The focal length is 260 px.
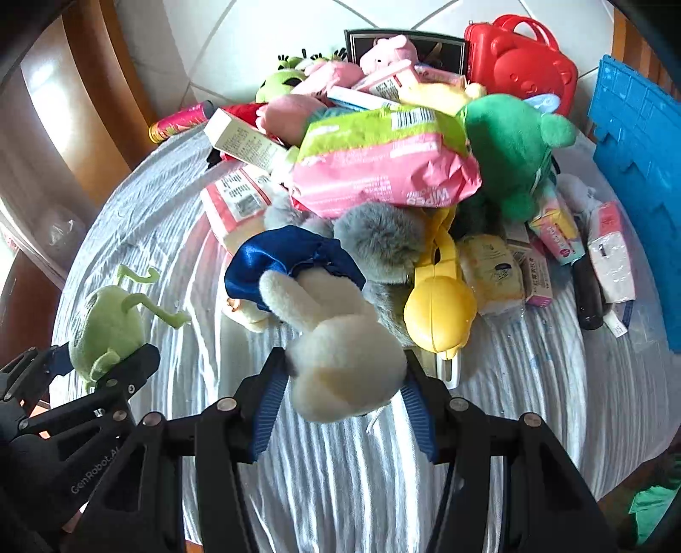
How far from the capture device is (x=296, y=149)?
24.2cm

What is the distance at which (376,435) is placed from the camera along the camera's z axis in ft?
0.58

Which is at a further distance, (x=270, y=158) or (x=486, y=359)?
(x=270, y=158)

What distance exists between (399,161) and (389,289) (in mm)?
96

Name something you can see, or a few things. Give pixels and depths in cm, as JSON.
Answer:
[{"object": "white rabbit plush", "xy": [341, 349], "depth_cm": 9.2}, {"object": "blue satin bow", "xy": [290, 260], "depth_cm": 11.6}, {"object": "pink wipes pack", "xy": [383, 175], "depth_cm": 16.2}]

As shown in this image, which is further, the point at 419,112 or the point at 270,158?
the point at 270,158

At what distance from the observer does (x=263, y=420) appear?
7.4 cm

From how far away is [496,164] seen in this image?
0.20 metres

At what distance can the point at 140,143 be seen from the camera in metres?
0.54

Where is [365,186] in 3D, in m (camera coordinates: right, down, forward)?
(0.017, -0.070, 0.169)

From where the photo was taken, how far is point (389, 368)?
0.10 metres

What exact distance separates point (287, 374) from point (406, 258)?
0.12 meters

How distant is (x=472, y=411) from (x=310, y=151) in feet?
0.70

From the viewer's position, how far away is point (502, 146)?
0.600 ft

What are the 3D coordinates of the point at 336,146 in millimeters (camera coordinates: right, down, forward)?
(-3, -114, 190)

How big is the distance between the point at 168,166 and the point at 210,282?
0.40 m

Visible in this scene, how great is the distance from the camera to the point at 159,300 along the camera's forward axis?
257 millimetres

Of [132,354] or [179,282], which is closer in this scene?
[132,354]
